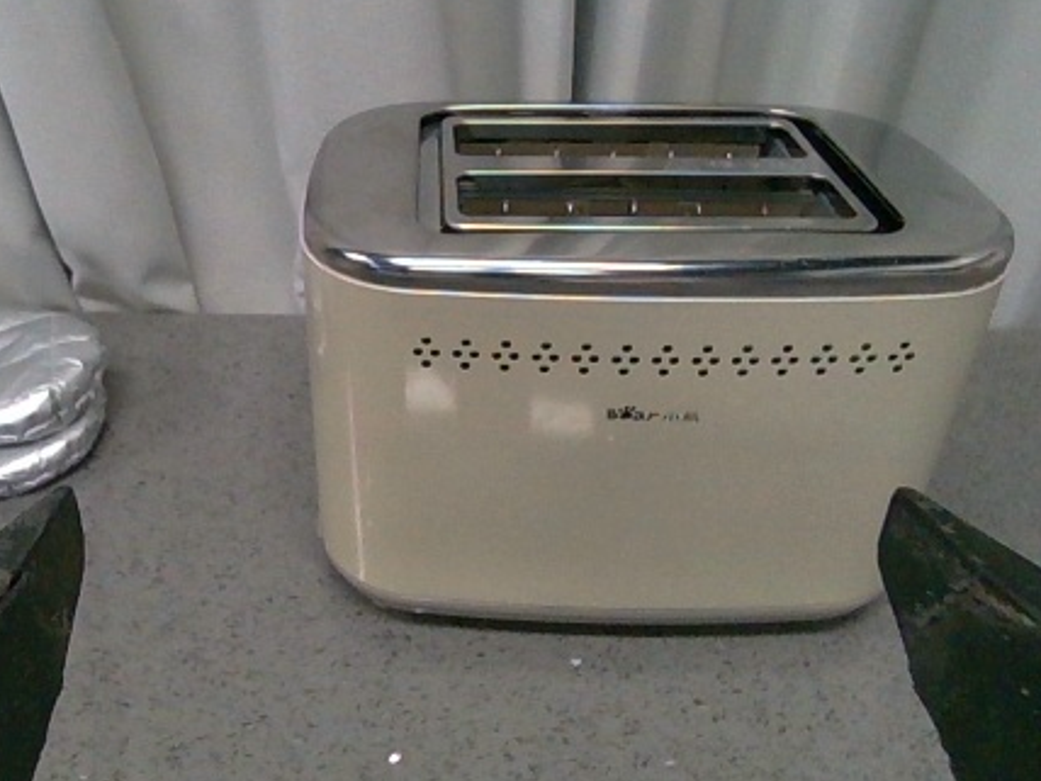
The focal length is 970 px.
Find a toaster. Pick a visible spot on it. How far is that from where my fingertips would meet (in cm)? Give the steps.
Where the fingertips would meet: at (459, 513), depth ≈ 10.0 cm
Toaster: at (638, 351), depth ≈ 32.8 cm
Ahead = object depth − fingertip depth = 32.8 − 10.0 = 22.8 cm
Right of the fingertips ≈ 7.8 cm
Down from the fingertips ≈ -0.4 cm
Distance = √(ahead² + right² + down²) = √(22.8² + 7.8² + (-0.4)²) = 24.1 cm
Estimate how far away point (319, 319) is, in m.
0.354
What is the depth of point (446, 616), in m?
0.418
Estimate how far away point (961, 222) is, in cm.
33.5
